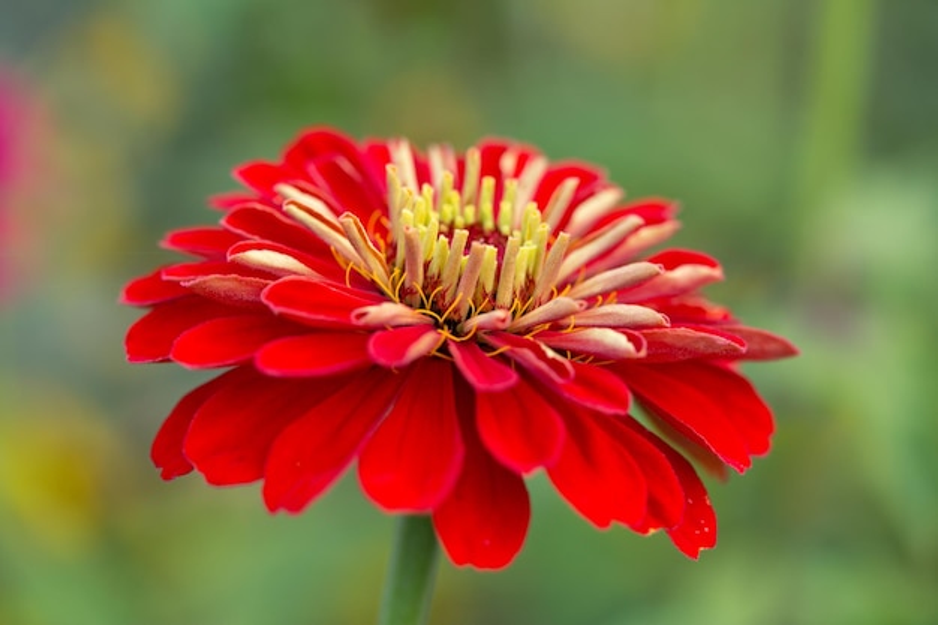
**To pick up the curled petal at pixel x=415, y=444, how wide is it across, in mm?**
I'd put it at 11 mm.

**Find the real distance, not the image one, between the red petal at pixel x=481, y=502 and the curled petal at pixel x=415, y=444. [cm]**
Straight line: 1.1 cm.

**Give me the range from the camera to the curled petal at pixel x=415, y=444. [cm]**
Around 20.3 cm.

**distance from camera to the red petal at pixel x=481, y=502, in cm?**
The camera is 20.5 cm from the red petal at pixel x=481, y=502.

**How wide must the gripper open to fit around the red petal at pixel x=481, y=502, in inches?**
About 0.4 in.

